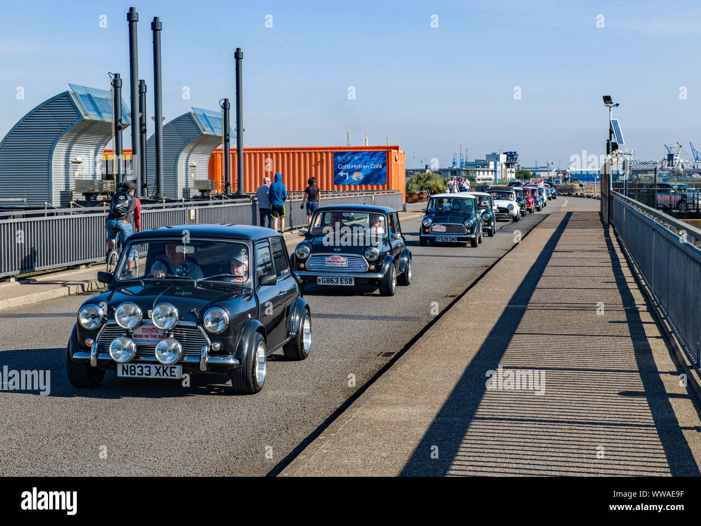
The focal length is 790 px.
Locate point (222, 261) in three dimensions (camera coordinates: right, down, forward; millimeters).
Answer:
(-1202, -13, 7433)

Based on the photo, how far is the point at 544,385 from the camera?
279 inches

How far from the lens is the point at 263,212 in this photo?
74.0ft

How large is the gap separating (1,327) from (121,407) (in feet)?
15.7

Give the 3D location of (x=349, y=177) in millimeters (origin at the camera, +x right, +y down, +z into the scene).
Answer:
(-67, -5275, 48657)

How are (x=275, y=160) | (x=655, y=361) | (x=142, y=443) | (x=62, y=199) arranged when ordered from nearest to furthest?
(x=142, y=443) < (x=655, y=361) < (x=62, y=199) < (x=275, y=160)

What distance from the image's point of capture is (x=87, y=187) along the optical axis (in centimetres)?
3346

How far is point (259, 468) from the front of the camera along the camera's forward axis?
5.11m

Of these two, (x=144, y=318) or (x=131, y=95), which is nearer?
(x=144, y=318)

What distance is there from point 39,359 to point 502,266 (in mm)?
11603

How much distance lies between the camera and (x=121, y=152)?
102 ft

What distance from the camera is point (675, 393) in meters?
6.74

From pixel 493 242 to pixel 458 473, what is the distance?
21.5 metres

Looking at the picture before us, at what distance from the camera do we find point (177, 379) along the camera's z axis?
6.96m

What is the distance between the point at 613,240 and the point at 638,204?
6.75 m

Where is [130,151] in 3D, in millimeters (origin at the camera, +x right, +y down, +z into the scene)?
(-14960, -7593, 53818)

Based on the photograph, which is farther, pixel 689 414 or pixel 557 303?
pixel 557 303

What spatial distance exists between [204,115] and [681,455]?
139 ft

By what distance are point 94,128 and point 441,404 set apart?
30.3 m

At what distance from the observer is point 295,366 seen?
326 inches

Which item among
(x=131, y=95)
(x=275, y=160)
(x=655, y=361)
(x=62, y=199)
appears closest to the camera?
(x=655, y=361)

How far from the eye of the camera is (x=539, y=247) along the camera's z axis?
23.0 meters
